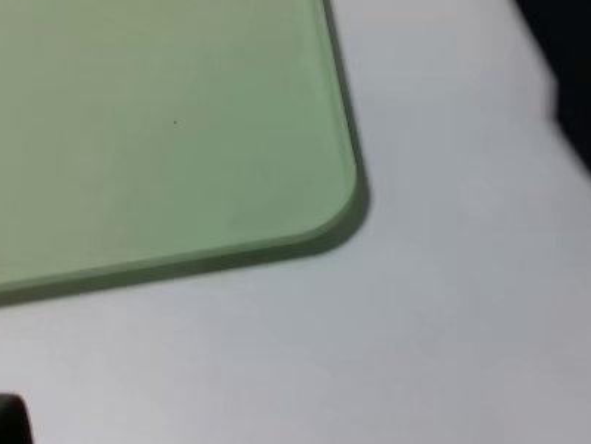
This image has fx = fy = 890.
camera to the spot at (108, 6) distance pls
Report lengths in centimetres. 51.6 centimeters
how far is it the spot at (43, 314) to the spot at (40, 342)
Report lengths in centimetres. 1.4 centimeters
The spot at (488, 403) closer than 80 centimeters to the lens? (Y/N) Y
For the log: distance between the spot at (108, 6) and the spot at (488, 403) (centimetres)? 30.7 centimeters
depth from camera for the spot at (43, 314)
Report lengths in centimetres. 41.9 centimeters
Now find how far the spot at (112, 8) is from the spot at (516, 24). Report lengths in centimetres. 22.5 centimeters
